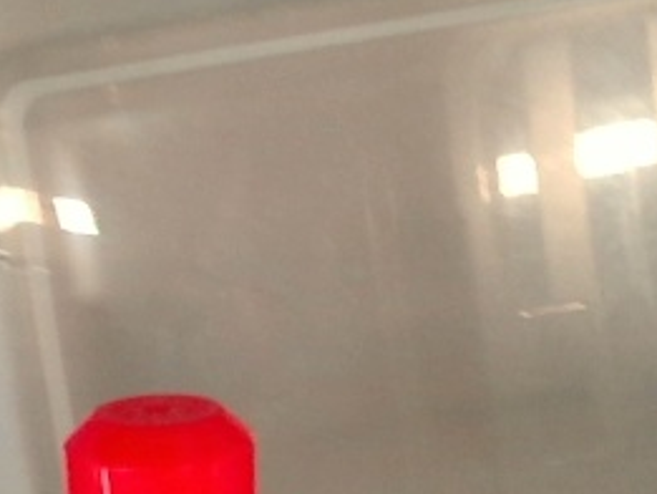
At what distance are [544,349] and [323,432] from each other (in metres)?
0.08

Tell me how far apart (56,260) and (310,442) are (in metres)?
0.10

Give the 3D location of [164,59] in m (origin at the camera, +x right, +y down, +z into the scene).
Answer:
(-0.054, -0.062, 0.324)

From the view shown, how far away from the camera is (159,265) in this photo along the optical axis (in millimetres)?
325

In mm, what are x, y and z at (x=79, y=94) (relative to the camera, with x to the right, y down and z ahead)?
(-83, -51, 323)

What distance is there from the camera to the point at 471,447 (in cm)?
33.0

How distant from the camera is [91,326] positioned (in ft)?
1.06

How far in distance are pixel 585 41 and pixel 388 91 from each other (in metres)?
0.07

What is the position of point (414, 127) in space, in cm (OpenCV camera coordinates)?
(2.7, -3.9, 32.9)

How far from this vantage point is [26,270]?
323mm

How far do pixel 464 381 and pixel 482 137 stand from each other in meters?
0.08

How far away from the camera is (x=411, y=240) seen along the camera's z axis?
1.080ft

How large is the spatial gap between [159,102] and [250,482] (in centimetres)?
21.8

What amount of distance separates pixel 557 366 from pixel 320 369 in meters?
0.08

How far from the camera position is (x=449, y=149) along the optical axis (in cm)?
33.0

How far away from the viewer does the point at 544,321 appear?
33.1 centimetres

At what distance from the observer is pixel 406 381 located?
329 millimetres

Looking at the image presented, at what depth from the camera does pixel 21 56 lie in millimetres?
322
